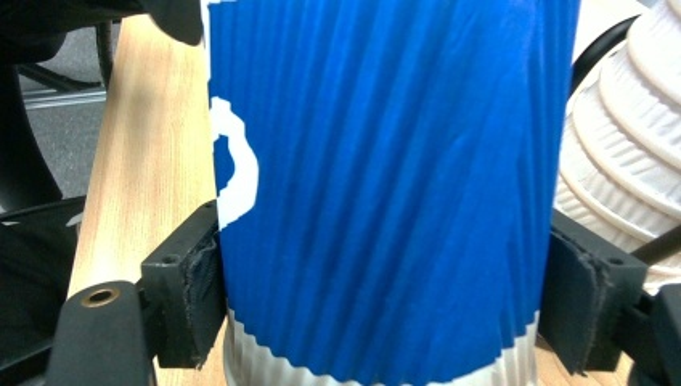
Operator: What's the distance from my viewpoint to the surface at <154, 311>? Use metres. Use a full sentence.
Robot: The photo places the surface at <154, 311> at a depth of 0.063 m.
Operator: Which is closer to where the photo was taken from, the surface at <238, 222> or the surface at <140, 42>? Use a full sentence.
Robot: For the surface at <238, 222> versus the surface at <140, 42>, closer to the camera is the surface at <238, 222>.
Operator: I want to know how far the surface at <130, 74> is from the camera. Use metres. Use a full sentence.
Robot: The distance from the camera to the surface at <130, 74> comes out to 0.297 m.
